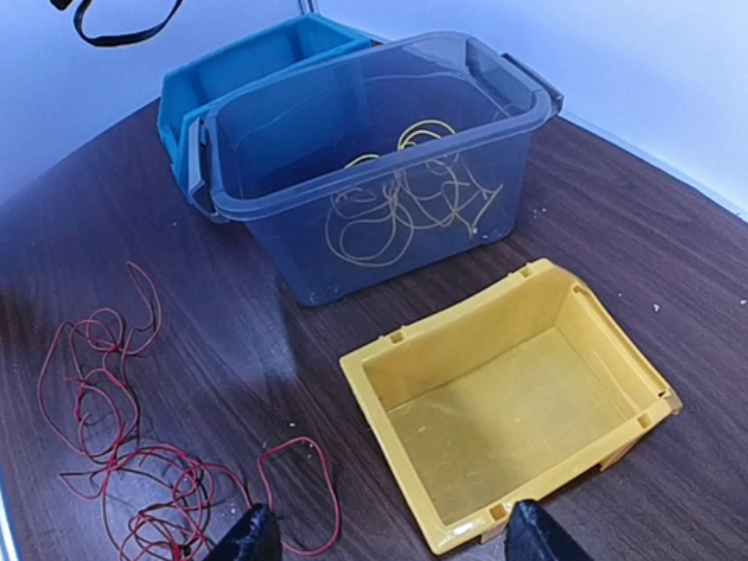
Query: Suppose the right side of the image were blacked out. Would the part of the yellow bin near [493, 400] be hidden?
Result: yes
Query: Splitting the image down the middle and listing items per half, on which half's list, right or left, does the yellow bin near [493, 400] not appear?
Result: left
